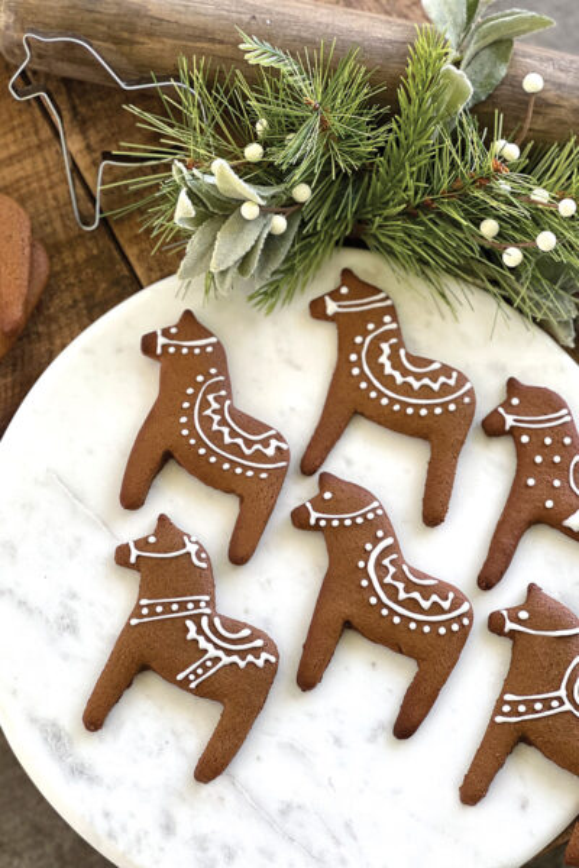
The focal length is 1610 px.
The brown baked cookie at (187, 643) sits 0.595 m from the camera.
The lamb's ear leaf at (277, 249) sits 0.612 m from the camera.
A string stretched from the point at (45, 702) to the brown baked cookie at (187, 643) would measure 0.058 m.
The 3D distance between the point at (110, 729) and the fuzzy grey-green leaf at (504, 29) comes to 0.298 m.
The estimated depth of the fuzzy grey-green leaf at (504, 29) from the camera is 0.599 m.
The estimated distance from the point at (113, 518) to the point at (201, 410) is 0.054 m.
